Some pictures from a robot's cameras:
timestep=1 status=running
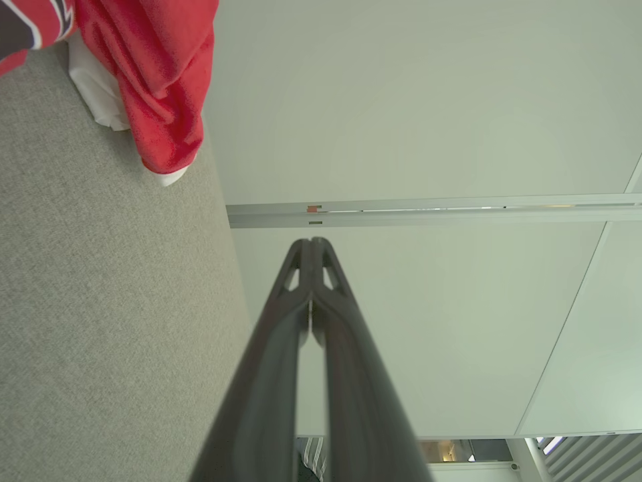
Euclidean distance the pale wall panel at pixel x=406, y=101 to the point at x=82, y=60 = 623 mm
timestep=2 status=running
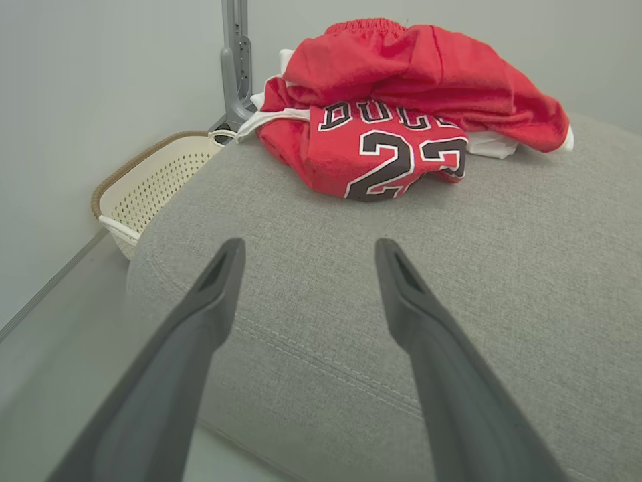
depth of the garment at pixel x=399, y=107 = 293 mm
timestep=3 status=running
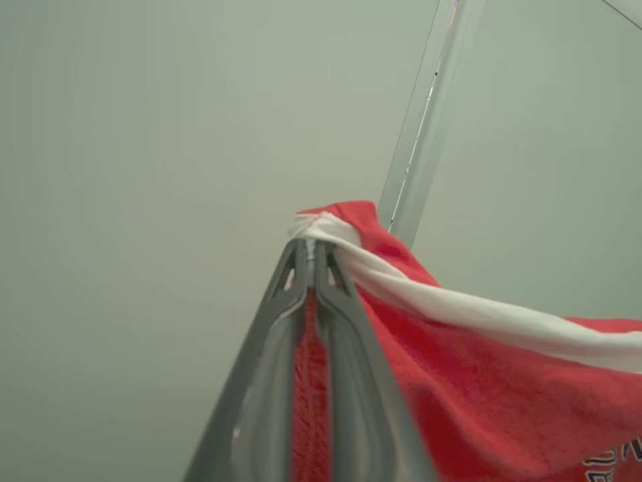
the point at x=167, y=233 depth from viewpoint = 386 mm
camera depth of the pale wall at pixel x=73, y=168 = 339 mm
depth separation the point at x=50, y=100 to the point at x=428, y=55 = 138 mm
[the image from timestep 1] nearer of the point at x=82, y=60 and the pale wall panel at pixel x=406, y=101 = The point at x=82, y=60
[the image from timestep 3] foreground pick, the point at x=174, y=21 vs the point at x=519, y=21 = The point at x=174, y=21
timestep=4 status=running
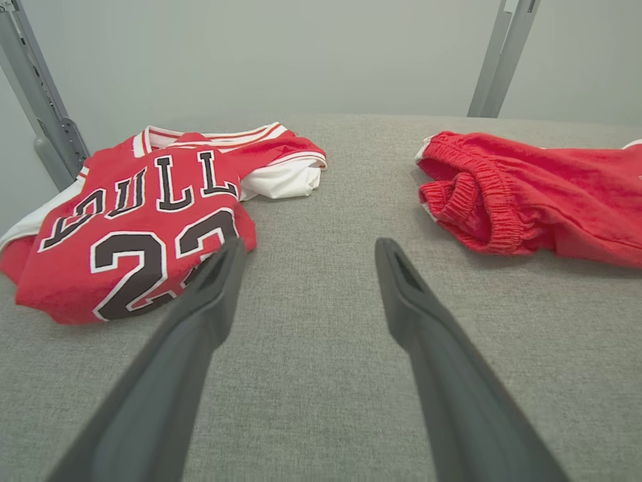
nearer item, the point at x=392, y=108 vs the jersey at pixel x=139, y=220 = The jersey at pixel x=139, y=220
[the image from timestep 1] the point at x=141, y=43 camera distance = 149 mm
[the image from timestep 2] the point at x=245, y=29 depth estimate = 844 mm
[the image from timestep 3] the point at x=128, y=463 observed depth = 410 mm
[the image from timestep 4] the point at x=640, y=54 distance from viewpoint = 672 mm
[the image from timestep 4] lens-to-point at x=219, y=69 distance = 690 mm
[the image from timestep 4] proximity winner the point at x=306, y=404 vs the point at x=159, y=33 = The point at x=306, y=404
